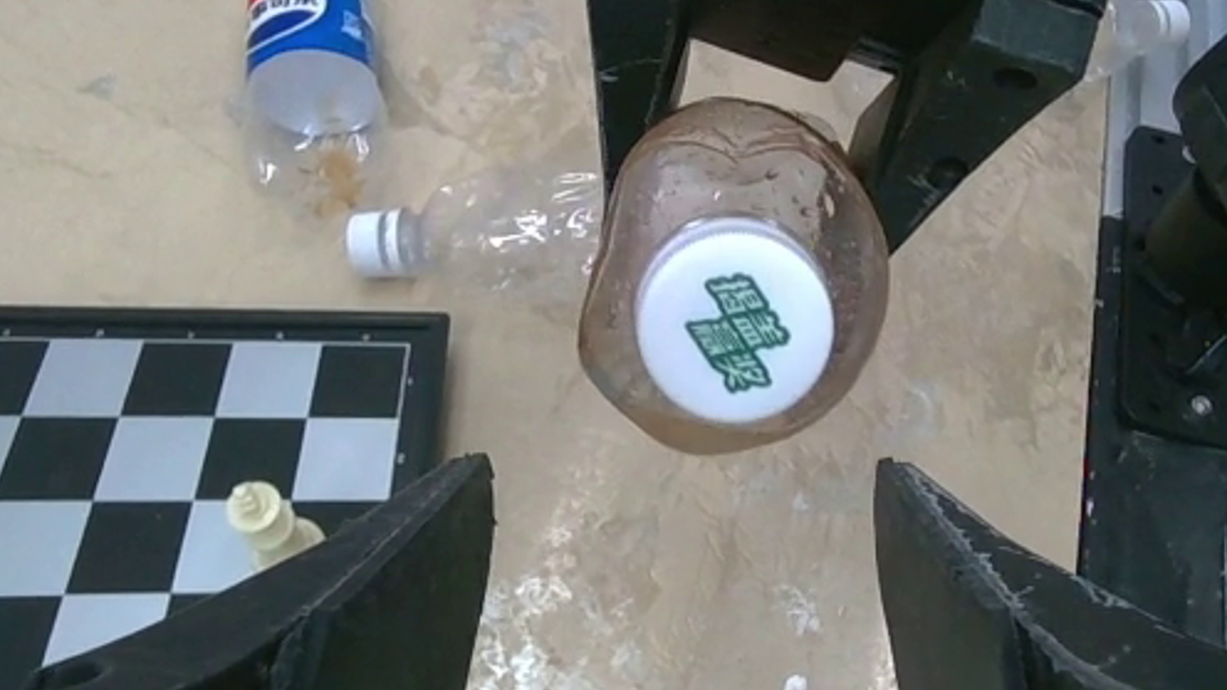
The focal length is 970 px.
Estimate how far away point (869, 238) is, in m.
0.179
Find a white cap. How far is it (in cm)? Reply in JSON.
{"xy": [731, 305], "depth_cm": 14.0}
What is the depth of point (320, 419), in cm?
38.5
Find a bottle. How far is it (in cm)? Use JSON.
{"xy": [312, 115], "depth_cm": 44.8}
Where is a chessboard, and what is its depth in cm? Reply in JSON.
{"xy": [92, 436], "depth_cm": 36.9}
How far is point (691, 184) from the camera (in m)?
0.171
